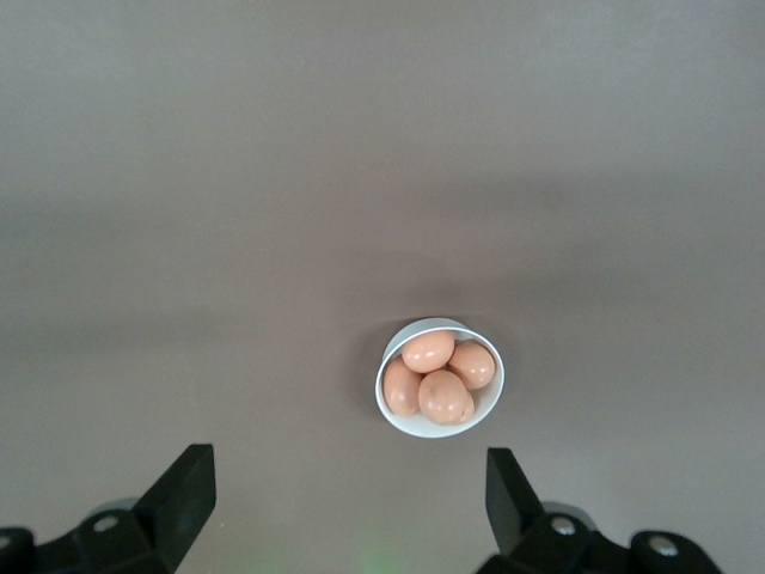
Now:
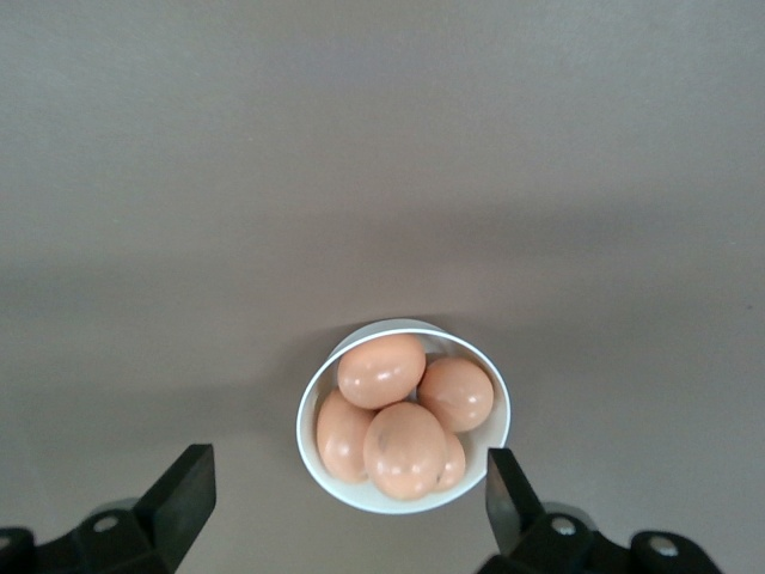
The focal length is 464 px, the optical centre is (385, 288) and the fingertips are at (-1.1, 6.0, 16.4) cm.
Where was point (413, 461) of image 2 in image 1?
[449, 403]
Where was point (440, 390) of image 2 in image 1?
[462, 364]
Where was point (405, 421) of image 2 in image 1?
[444, 380]
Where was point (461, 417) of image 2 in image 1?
[475, 380]
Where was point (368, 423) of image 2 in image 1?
[420, 381]
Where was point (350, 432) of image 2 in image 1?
[406, 386]
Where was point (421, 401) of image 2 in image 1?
[451, 369]
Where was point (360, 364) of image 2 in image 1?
[416, 346]
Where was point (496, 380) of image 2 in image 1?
[497, 360]
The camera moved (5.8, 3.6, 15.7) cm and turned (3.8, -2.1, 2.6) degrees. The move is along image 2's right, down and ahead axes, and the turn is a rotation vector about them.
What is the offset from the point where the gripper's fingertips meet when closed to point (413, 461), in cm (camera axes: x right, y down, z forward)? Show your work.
Same point in image 1: (449, 403)
Lens distortion: small
Without the rotation = (449, 403) rotated by (-3.8, 2.1, -2.6) degrees = (474, 434)
Disparity in x = 474 - 413 = 61 px
Pixels from centre = 474 - 385 = 89 px
Depth = (focal length * move right - pixels from centre * move ahead) / disparity = (464 * 5.8 - 89 * 15.7) / 61 = (2691.2 - 1397.3) / 61 = 1293.9 / 61 = 21.2 cm
Right of the camera = (x - centre x) * depth / focal length = (413 - 385) * 21.2 / 464 = 1.3 cm
Down from the camera = (y - centre y) * depth / focal length = (461 - 288) * 21.2 / 464 = 7.9 cm
Offset = (right, down, depth) - fingertips = (1.3, 7.9, 21.2) - (-1.1, 6.0, 16.4) = (2.4, 1.9, 4.8) cm
Between the fingers? no
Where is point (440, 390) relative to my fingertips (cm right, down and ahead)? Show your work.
Same point in image 1: (462, 364)
Lens distortion: small
Without the rotation = (462, 364) rotated by (-3.8, 2.1, -2.6) degrees = (485, 393)
Disparity in x = 485 - 440 = 45 px
Pixels from centre = 485 - 385 = 100 px
Depth = (focal length * move right - pixels from centre * move ahead) / disparity = (464 * 5.8 - 100 * 15.7) / 45 = (2691.2 - 1570) / 45 = 1121.2 / 45 = 24.9 cm
Right of the camera = (x - centre x) * depth / focal length = (440 - 385) * 24.9 / 464 = 3.0 cm
Down from the camera = (y - centre y) * depth / focal length = (390 - 288) * 24.9 / 464 = 5.5 cm
Offset = (right, down, depth) - fingertips = (3.0, 5.5, 24.9) - (-1.1, 6.0, 16.4) = (4.1, -0.5, 8.5) cm
Between the fingers? no
